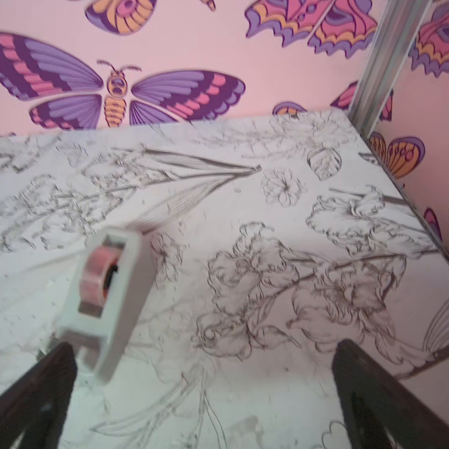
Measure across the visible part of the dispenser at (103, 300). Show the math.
Real size ~ 6.5 cm
Edges: (70, 287), (139, 315)
Size in pixels = sqrt((139 - 70)**2 + (315 - 287)**2) = 74 px
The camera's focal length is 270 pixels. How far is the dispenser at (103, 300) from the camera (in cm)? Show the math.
Depth = focal length * real size / size in pixels = 270 * 6.5 / 74 = 23.7 cm
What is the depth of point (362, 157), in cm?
38.2
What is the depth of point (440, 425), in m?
0.06
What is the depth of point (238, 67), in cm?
41.5
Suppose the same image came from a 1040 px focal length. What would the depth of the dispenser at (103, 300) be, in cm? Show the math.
Depth = focal length * real size / size in pixels = 1040 * 6.5 / 74 = 91.4 cm
